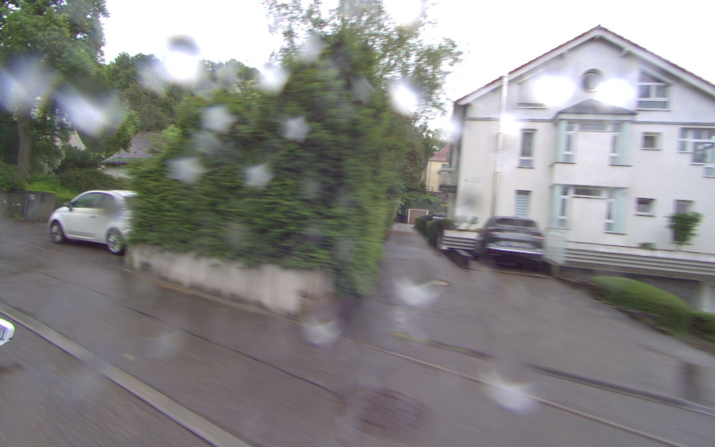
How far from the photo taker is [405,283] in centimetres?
839

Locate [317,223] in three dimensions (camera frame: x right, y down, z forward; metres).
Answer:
(-0.60, -0.14, 5.36)

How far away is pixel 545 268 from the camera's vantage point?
1140cm

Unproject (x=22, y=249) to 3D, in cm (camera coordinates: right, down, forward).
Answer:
(-762, 35, 833)

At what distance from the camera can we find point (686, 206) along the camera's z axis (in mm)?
16988

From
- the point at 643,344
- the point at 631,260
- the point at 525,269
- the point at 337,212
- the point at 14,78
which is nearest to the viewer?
the point at 337,212

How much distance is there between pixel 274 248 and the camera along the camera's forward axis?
18.2 ft

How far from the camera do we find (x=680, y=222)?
14327 millimetres

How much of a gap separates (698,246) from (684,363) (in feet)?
42.5

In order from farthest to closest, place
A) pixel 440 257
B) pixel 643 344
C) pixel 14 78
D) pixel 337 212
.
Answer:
pixel 14 78
pixel 440 257
pixel 643 344
pixel 337 212

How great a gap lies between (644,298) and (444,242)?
8.57 metres

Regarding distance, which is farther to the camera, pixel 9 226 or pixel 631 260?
pixel 631 260

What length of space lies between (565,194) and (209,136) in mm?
15600

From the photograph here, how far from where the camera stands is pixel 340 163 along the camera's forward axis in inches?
215

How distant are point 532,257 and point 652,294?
2952 millimetres

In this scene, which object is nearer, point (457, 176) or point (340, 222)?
point (340, 222)

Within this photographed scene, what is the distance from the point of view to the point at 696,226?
14.8 m

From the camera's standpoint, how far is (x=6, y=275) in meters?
5.90

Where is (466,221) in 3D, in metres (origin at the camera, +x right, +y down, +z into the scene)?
(4.67, -0.50, 15.98)

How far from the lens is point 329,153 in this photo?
521 centimetres

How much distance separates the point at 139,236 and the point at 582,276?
433 inches

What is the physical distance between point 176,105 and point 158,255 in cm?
277
